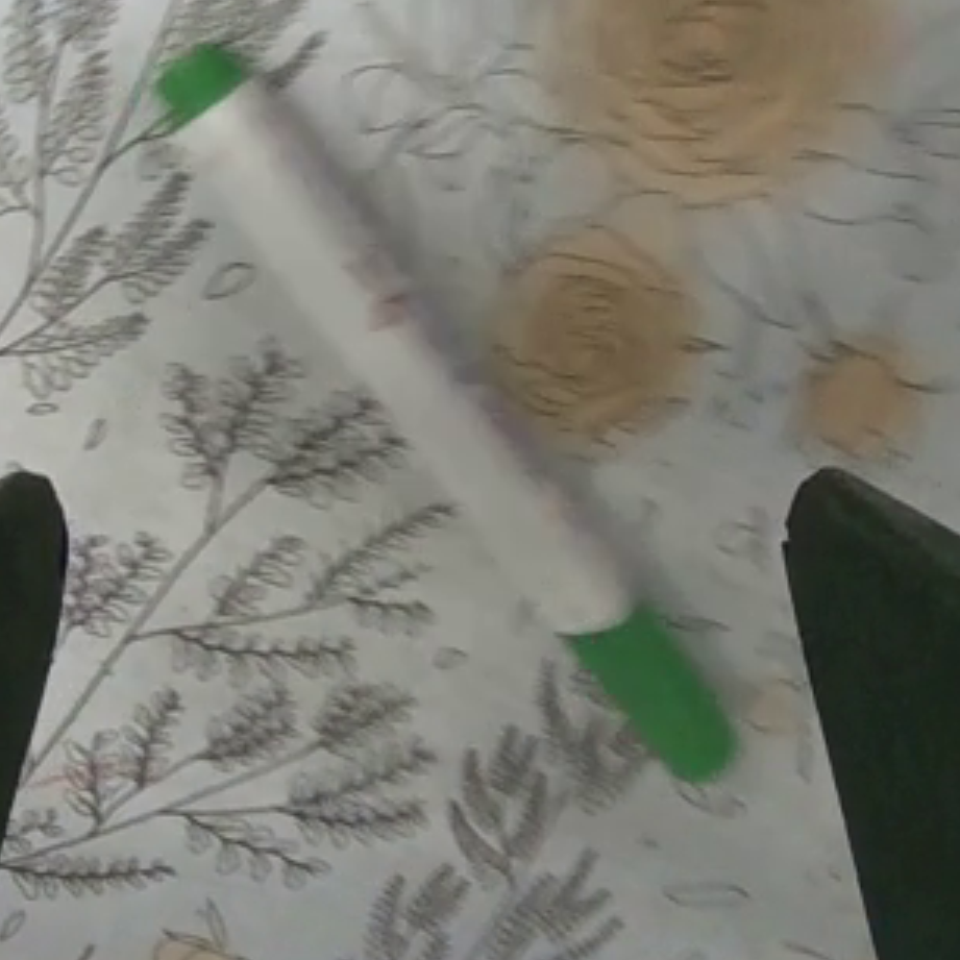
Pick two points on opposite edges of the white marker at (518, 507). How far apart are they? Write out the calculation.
Actual size ≈ 12.7 cm
Edge pixels: (183, 60), (716, 770)
Size in pixels = √((716 − 183)² + (770 − 60)²) = 888 px
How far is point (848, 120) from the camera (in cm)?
17.5
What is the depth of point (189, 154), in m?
0.175
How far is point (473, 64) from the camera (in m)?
0.173
